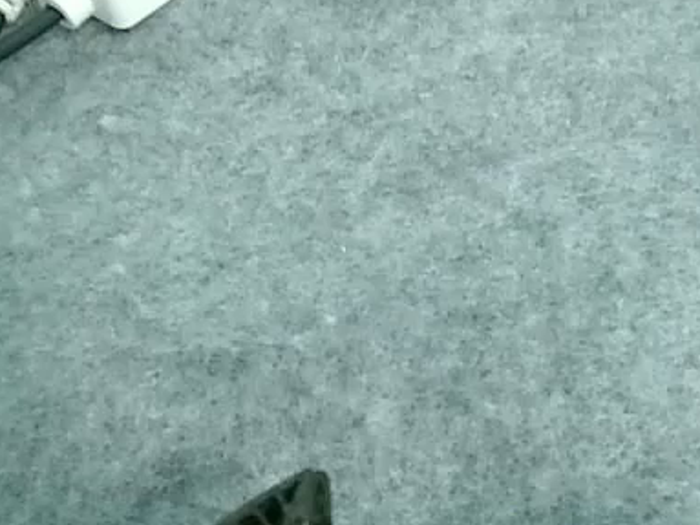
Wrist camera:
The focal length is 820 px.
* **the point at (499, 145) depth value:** 189 mm.
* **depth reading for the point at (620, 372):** 160 mm.
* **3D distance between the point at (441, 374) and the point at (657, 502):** 48 mm.
